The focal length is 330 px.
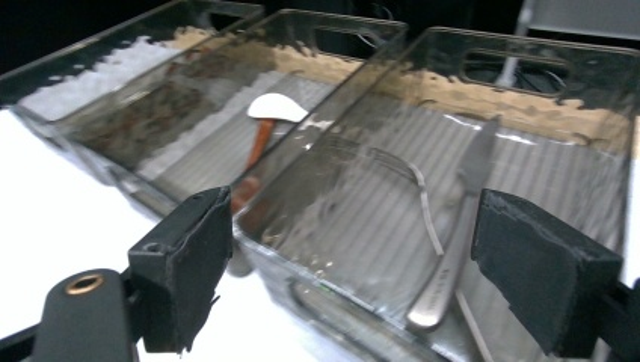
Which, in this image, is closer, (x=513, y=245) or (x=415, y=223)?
(x=513, y=245)

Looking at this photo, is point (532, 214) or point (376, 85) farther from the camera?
point (376, 85)

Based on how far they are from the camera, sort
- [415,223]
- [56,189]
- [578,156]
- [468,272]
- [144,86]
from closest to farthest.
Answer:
1. [468,272]
2. [415,223]
3. [578,156]
4. [144,86]
5. [56,189]

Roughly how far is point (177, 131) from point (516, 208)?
31.5 cm

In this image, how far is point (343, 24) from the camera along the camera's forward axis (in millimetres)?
339

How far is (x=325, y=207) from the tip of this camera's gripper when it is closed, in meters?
0.143

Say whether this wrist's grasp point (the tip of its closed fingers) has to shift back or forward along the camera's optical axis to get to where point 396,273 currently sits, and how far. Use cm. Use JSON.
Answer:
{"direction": "forward", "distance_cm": 10.1}

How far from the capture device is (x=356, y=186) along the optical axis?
0.887 ft

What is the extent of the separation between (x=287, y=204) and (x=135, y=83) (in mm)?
199

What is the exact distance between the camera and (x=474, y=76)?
0.308 metres

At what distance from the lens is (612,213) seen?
160 millimetres

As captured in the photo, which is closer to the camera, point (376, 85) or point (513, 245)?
point (513, 245)

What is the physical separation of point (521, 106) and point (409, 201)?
0.138 m

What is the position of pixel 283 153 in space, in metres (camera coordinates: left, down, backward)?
(0.023, -0.018, -0.210)

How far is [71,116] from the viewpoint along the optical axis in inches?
10.34

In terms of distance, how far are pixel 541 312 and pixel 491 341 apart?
132 millimetres

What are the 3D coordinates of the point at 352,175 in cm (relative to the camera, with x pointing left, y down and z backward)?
(-2.7, -0.4, -27.4)

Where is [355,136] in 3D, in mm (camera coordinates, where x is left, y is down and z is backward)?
(-27, -34, -251)

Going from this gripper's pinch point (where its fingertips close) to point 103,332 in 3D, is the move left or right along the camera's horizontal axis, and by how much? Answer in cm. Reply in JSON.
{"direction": "left", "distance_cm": 4.2}

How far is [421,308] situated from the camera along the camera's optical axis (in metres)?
0.188

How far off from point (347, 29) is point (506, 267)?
312 mm

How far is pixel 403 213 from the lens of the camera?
0.246 metres

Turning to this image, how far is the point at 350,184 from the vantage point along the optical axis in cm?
27.1

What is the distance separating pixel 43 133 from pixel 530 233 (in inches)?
16.46

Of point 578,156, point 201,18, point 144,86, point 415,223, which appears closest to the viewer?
point 415,223

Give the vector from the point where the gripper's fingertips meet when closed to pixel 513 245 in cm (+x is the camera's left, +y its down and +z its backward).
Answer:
(-3.9, 0.9, 3.2)

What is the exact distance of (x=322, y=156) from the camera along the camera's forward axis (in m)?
0.221
